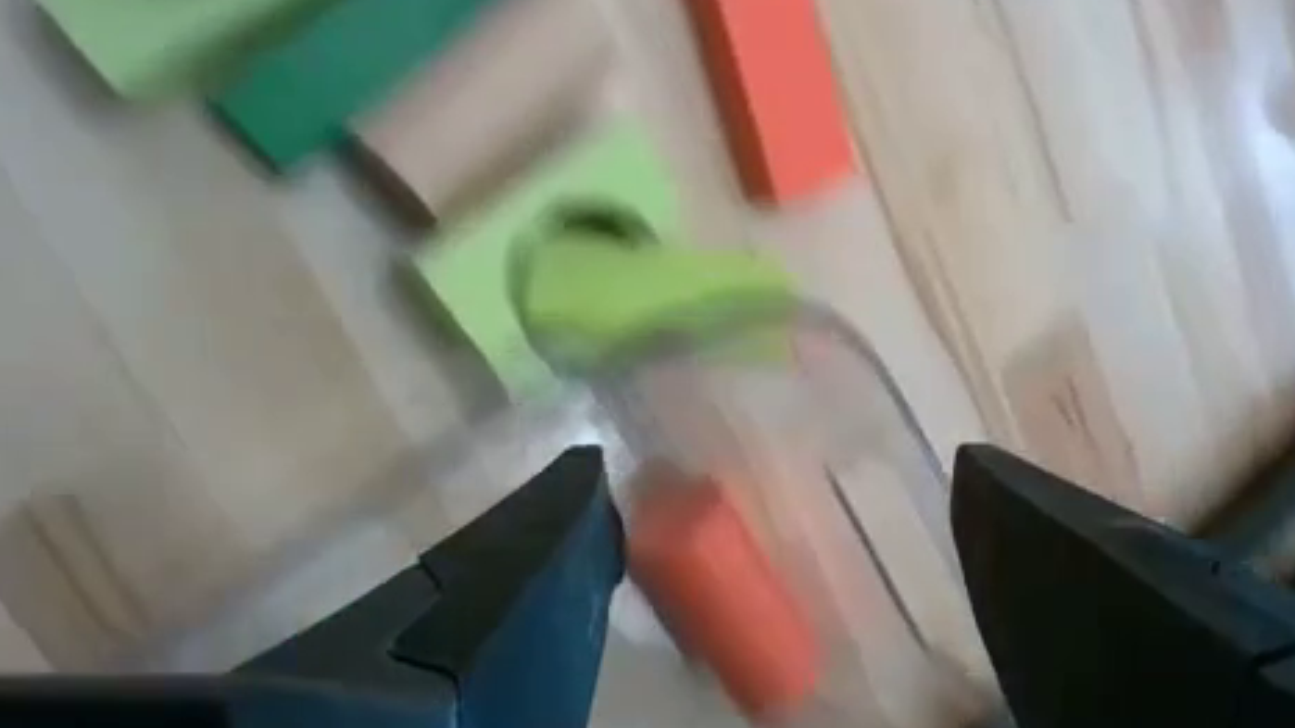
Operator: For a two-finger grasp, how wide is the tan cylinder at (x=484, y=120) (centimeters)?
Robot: 2.9 cm
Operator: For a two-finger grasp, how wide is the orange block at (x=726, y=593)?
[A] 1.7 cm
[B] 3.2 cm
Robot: B
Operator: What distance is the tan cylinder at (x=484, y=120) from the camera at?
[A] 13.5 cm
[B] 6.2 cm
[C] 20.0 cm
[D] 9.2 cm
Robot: C
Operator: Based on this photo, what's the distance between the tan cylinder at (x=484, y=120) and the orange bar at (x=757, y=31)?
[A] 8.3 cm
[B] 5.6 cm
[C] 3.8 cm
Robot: A
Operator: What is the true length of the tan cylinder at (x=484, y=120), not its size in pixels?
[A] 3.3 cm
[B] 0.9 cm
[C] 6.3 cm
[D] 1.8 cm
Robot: C
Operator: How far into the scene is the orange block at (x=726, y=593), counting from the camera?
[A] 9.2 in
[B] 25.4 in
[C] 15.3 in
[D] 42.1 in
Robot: A
